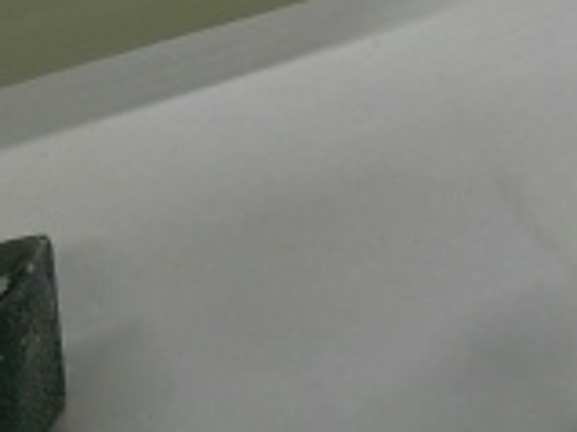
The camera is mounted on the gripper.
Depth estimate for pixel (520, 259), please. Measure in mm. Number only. 120
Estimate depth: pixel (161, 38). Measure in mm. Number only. 131
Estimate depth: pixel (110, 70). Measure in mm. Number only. 129
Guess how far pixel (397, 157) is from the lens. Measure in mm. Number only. 126
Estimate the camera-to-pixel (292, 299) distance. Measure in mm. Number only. 112
